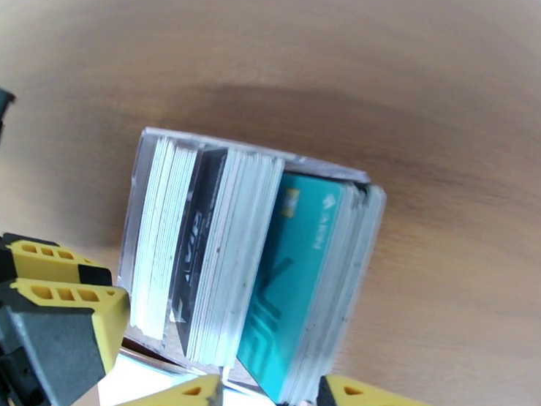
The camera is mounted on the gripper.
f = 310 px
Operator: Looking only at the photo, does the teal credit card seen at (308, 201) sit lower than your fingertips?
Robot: No
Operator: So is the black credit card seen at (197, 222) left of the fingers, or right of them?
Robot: Left
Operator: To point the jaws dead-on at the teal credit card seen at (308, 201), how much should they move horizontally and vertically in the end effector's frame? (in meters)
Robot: Right 0.007 m, up 0.043 m
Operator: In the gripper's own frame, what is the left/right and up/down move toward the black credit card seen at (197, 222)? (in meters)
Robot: Left 0.036 m, up 0.031 m
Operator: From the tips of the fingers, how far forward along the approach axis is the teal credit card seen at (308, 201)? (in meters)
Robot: 0.040 m
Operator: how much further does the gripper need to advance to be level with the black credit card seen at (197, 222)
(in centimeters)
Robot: 4.9 cm
